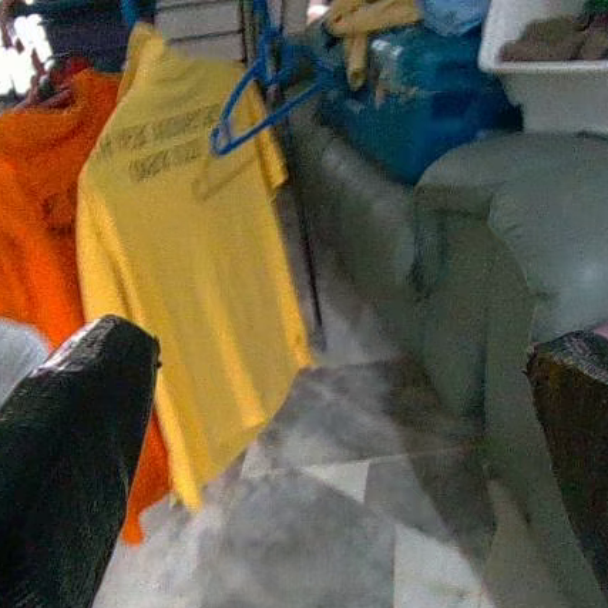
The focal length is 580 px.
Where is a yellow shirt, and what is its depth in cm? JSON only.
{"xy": [177, 271], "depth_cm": 74.8}
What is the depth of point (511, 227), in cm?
75.3
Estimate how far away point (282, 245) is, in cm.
98.1
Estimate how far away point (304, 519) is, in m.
0.996
